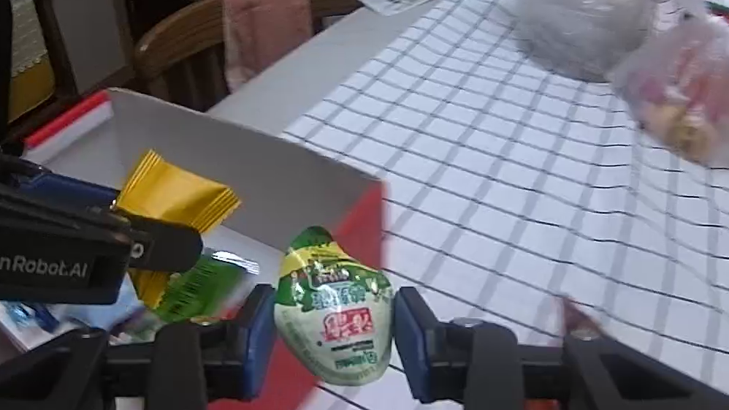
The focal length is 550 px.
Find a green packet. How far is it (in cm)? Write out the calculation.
Location: (334, 305)
Opposite edges: (280, 272), (389, 355)
Apparent span = √((389 − 280)² + (355 − 272)²) = 137 px
Real span ≈ 3.7 cm
Depth = focal length × real span / apparent span = 550 × 3.7 / 137 = 14.9 cm
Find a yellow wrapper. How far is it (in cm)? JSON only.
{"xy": [159, 190], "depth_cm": 20.6}
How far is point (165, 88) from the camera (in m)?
0.831
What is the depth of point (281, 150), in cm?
37.8
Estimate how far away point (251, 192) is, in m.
0.420
